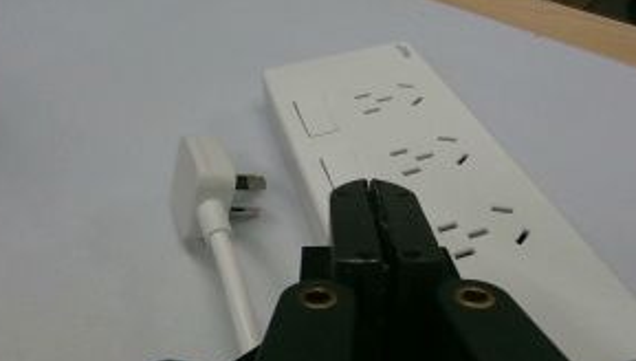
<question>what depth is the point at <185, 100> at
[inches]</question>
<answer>Approx. 11.2 inches</answer>
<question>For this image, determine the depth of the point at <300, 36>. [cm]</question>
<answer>Approx. 33.1 centimetres</answer>
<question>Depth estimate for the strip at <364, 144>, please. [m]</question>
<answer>Approx. 0.210 metres</answer>
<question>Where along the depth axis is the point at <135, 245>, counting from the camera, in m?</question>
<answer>Approx. 0.210 metres</answer>
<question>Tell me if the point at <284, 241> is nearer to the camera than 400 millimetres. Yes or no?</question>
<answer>Yes</answer>
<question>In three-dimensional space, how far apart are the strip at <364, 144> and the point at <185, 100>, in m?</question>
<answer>Approx. 0.127 metres</answer>
